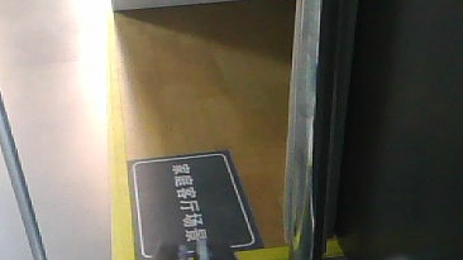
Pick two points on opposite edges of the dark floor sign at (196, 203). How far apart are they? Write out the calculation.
Actual size ≈ 30.1 cm
Opposite edges: (134, 211), (246, 198)
Apparent size = √((246 - 134)² + (211 - 198)²) = 113 px
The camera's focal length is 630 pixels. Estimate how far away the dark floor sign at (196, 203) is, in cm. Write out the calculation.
Depth = focal length · actual size / apparent size = 630 · 30.1 / 113 = 167.8 cm
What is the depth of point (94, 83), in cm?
236.0
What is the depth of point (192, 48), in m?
2.604
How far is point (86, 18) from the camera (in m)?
2.976
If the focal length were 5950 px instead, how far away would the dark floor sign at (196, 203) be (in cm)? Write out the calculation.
Depth = focal length · actual size / apparent size = 5950 · 30.1 / 113 = 1584.9 cm
